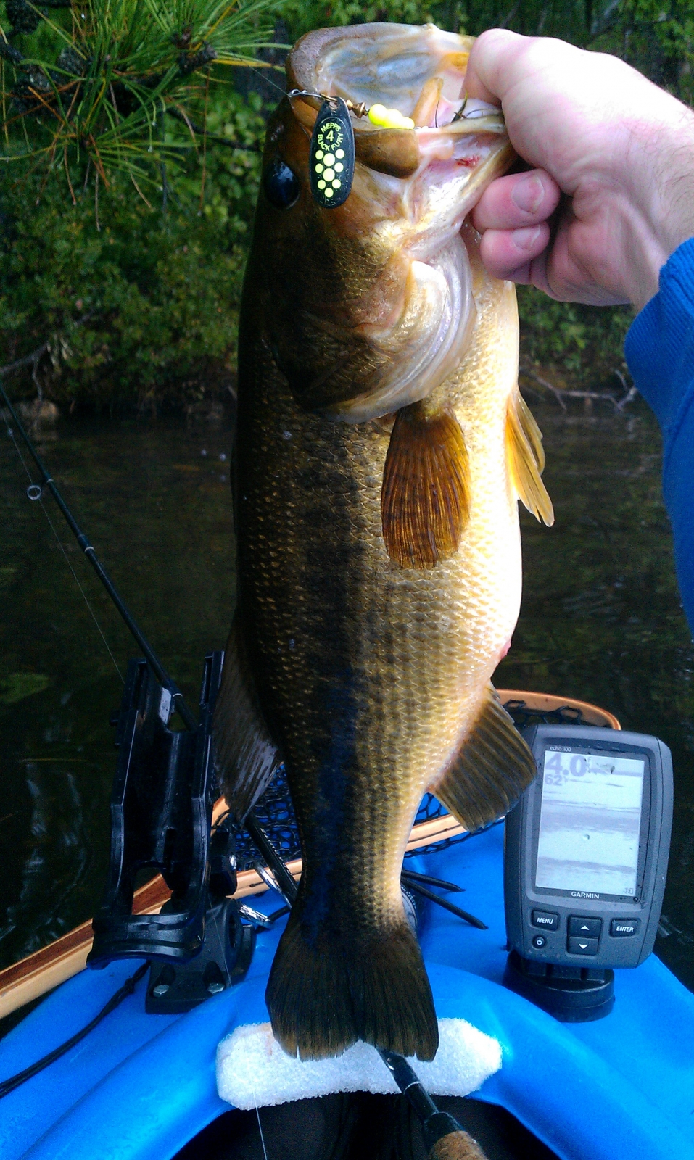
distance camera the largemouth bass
548mm
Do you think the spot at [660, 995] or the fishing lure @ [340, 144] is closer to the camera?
the fishing lure @ [340, 144]
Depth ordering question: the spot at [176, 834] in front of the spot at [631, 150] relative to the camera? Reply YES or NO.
NO
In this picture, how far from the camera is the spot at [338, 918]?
591mm
